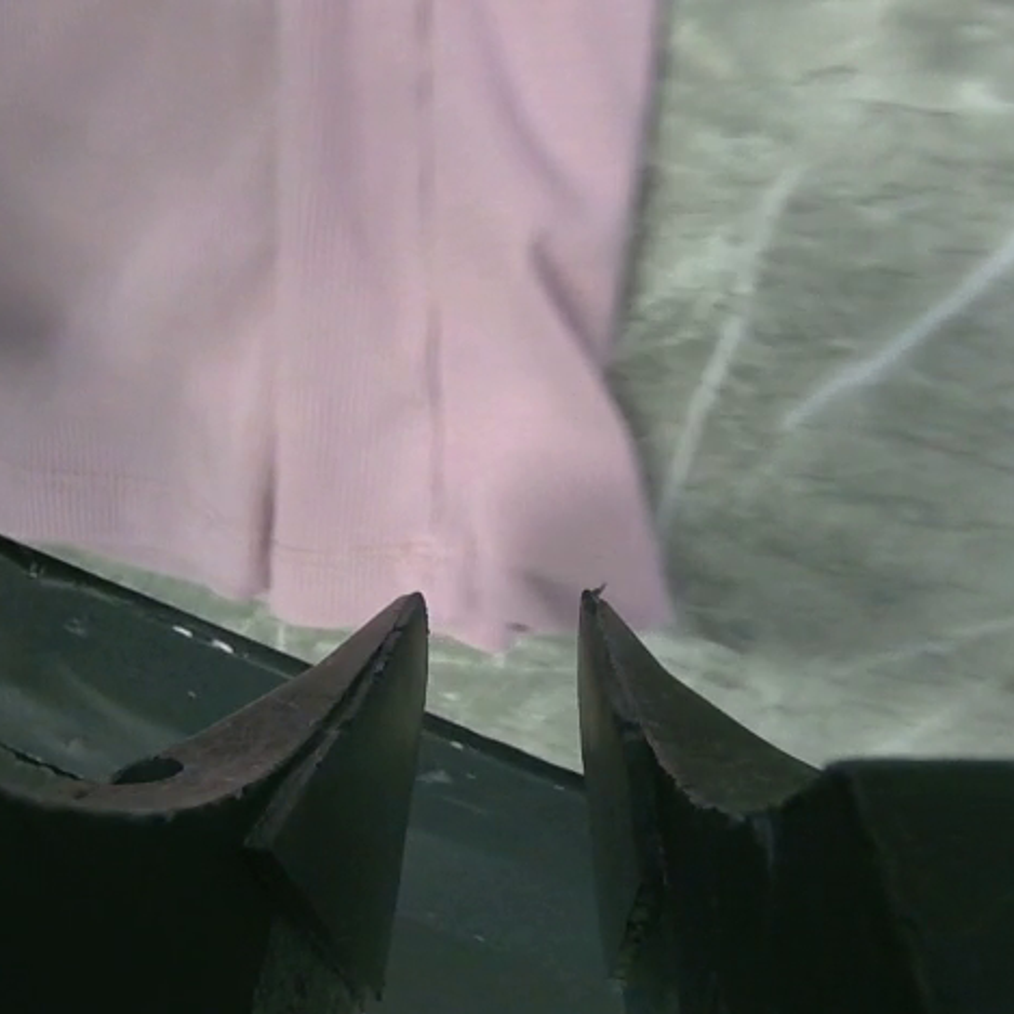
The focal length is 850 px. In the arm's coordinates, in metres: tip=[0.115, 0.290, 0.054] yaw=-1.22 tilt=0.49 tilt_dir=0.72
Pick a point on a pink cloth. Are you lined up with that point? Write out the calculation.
Pink cloth: at (225, 292)
Going straight down, the gripper lands at: (537, 535)
Error right in the image ≈ -0.069 m
Error up in the image ≈ 0.047 m
Image right, in the arm's axes = (cos(yaw), sin(yaw)) = (cos(-1.22), sin(-1.22)) = (0.344, -0.939)
Image up, in the arm's axes = (-sin(yaw), cos(yaw)) = (0.939, 0.344)
Move = error right × image right + error up × image up = -0.069 × (0.344, -0.939) + 0.047 × (0.939, 0.344) = (0.020, 0.081) m
Target = tip + move = (0.115, 0.290) + (0.020, 0.081) = (0.135, 0.371) m
Length of the move = √(0.020² + 0.081²) = 0.083 m
Lined up (within 0.02 m)? 0.083 ≥ 0.02, so no
